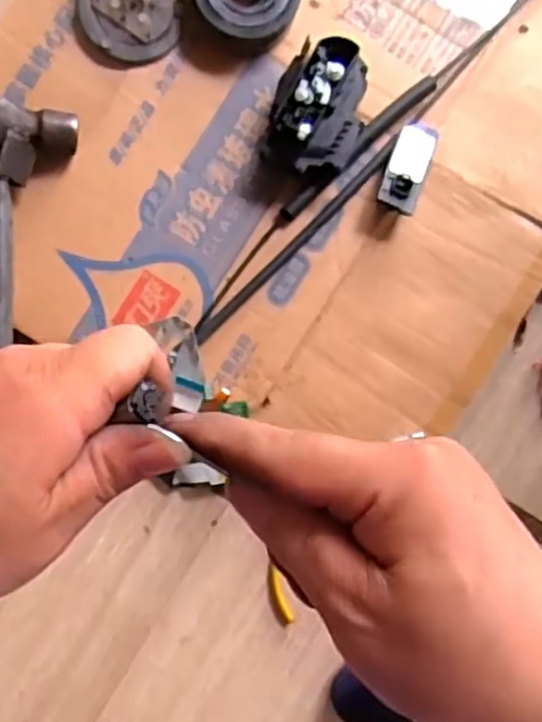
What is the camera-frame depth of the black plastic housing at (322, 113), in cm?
69.8
